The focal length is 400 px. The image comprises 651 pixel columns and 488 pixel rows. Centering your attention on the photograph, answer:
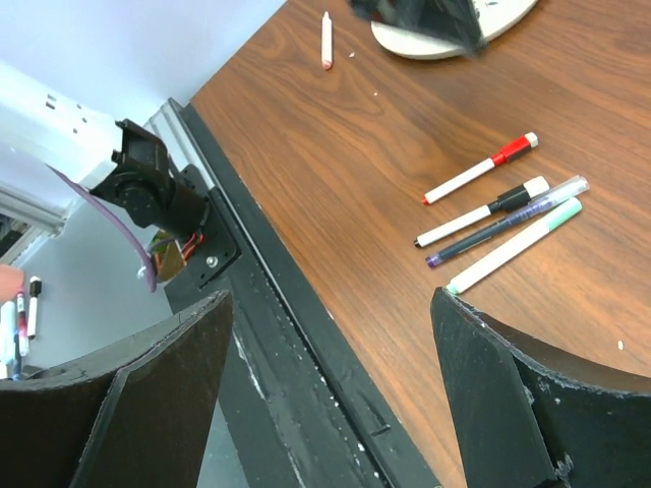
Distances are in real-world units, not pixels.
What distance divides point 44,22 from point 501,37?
0.596m

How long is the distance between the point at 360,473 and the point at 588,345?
199 mm

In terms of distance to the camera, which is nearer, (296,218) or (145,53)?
(296,218)

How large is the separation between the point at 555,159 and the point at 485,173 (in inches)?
2.28

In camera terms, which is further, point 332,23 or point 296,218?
point 332,23

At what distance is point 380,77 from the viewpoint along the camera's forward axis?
477 millimetres

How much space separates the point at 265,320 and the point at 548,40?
399 millimetres

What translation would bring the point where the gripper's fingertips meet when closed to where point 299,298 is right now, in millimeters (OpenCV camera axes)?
(-34, 32, 267)

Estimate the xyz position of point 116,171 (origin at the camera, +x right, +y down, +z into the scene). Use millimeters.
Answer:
(-216, -79, 394)

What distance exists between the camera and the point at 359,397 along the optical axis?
13.68 inches

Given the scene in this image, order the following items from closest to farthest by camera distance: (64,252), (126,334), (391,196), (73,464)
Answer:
(73,464)
(391,196)
(126,334)
(64,252)

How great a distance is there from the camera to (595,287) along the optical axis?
29.2 centimetres

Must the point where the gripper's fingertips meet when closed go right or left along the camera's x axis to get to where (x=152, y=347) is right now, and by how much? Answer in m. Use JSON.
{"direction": "left", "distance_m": 0.040}

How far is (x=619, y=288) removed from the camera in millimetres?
285

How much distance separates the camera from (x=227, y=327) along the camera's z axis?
142mm

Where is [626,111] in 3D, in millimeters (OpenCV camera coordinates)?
(242, -115, 328)

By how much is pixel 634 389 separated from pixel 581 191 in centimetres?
30.8

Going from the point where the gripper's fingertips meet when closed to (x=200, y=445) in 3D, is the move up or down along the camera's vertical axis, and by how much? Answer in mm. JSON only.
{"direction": "down", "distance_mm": 39}

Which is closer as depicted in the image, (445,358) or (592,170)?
(445,358)

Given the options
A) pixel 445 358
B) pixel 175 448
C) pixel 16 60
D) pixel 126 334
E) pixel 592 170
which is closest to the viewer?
pixel 175 448

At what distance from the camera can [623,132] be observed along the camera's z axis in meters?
0.322

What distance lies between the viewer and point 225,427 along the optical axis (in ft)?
1.287

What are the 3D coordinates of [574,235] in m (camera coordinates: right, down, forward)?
(0.189, -0.012, 0.312)

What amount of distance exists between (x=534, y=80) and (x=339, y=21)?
0.303 m

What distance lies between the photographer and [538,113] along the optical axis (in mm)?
364

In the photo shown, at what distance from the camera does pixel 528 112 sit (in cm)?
36.9

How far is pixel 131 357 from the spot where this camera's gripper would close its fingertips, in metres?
0.078
